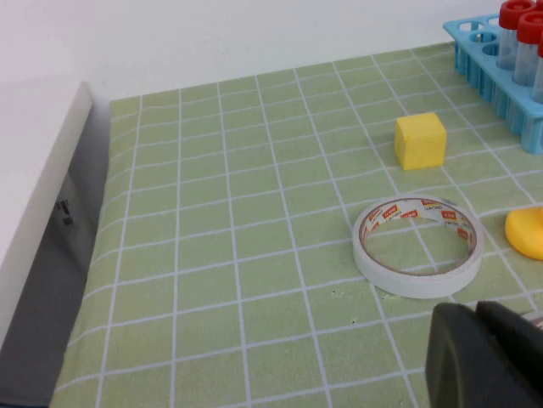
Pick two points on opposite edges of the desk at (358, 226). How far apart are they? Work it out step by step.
Real size ≈ 36.1 cm
Edge pixels: (99, 226), (501, 226)
Size in pixels = 501 - 99 = 402 px
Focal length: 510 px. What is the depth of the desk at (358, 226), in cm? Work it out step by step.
Distance = focal length × real size / size in pixels = 510 × 36.1 / 402 = 45.8 cm
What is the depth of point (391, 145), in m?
0.533
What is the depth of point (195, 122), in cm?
62.5
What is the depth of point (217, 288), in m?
0.412
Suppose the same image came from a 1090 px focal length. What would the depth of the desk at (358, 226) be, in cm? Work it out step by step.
Distance = focal length × real size / size in pixels = 1090 × 36.1 / 402 = 97.9 cm
